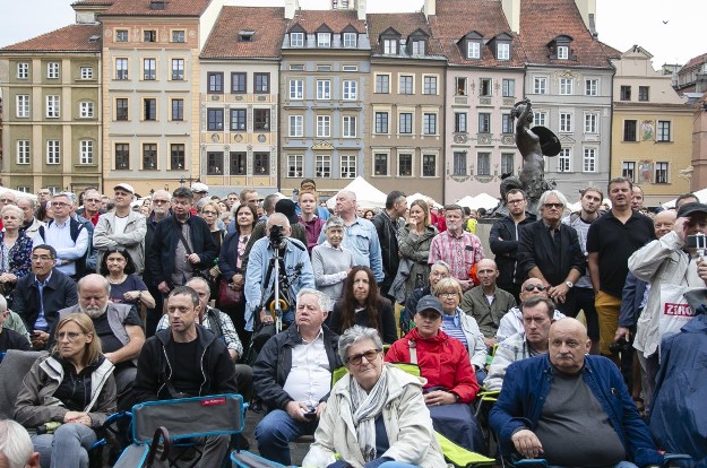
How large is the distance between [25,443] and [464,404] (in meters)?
3.19

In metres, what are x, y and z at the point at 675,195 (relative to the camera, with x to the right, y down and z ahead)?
(22.43, -2.72, 47.65)

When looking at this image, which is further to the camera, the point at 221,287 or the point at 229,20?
the point at 229,20

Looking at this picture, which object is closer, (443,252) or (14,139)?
(443,252)

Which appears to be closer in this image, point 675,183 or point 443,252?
point 443,252

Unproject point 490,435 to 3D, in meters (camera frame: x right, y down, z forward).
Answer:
(1.16, 1.72, 5.77)

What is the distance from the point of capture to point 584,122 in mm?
46428

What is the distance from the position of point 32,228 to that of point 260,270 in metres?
2.71

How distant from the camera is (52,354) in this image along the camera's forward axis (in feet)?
14.9

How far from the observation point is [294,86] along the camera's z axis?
144ft

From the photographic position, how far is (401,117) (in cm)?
4509

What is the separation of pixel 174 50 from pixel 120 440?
139 ft

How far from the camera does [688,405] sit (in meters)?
4.14

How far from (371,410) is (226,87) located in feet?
139

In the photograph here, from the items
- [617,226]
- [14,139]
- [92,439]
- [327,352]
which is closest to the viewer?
[92,439]

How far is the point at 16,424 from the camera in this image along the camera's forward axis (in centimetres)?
248

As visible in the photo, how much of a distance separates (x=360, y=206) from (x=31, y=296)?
14.7m

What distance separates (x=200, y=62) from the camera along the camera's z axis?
4366cm

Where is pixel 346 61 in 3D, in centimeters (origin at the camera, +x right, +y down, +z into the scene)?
(-47, -1130, 4404)

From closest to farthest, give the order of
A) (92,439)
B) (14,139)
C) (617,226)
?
(92,439)
(617,226)
(14,139)

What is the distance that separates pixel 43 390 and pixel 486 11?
159ft

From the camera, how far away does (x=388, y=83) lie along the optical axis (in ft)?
146

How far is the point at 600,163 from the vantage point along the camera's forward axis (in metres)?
46.8
